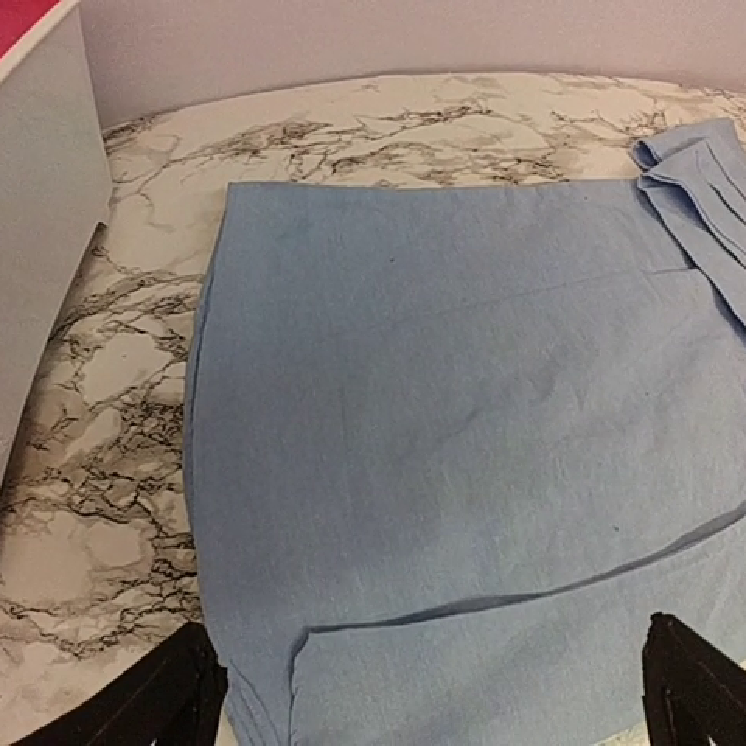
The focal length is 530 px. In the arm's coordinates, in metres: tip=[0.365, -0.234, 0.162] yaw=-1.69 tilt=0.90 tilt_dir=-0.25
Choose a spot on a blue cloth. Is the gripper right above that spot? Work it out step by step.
Blue cloth: at (502, 423)
Where the gripper would land: (380, 638)
Offset right in the picture: about 0.064 m
Offset up in the picture: about 0.111 m
Picture right, in the arm's axes = (cos(yaw), sin(yaw)) = (cos(-1.69), sin(-1.69)) = (-0.119, -0.993)
Picture up, in the arm's axes = (-sin(yaw), cos(yaw)) = (0.993, -0.119)
Move = offset right * picture right + offset up * picture up = 0.064 * (-0.119, -0.993) + 0.111 * (0.993, -0.119) = (0.103, -0.077) m
Target = tip + move = (0.365, -0.234) + (0.103, -0.077) = (0.468, -0.311) m
Length of the move = sqrt(0.103^2 + (-0.077)^2) = 0.129 m
Lined up (within 0.02 m)? 0.129 >= 0.02, so no
